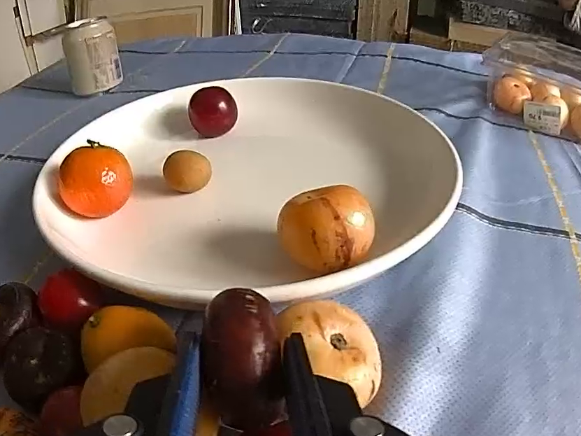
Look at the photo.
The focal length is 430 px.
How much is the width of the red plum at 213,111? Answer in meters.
About 0.038m
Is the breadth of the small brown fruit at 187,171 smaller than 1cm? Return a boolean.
False
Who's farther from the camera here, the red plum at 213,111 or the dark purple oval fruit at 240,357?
The red plum
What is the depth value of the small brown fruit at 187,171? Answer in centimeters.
About 25.5cm
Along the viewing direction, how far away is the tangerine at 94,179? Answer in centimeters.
About 23.2cm
